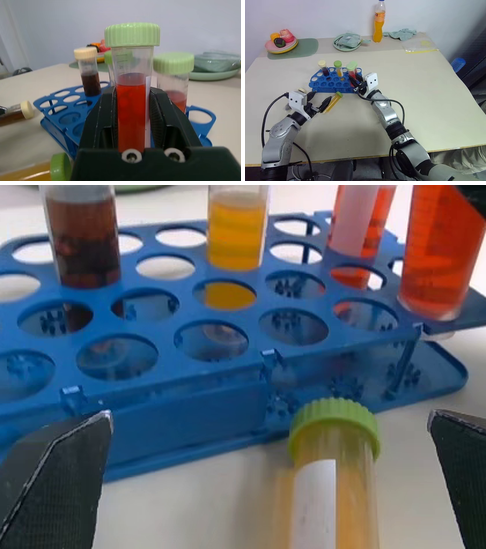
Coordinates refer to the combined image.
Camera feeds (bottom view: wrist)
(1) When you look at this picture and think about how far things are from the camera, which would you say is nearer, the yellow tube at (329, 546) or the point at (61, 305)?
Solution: the yellow tube at (329, 546)
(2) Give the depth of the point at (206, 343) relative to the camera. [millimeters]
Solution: about 182 millimeters
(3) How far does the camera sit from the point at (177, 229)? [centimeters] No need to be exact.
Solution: about 26 centimeters
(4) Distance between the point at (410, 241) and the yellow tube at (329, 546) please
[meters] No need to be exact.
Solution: about 0.14 meters
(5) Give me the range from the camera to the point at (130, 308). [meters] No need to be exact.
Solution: about 0.20 meters
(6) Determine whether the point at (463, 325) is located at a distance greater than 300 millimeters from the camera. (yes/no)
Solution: no
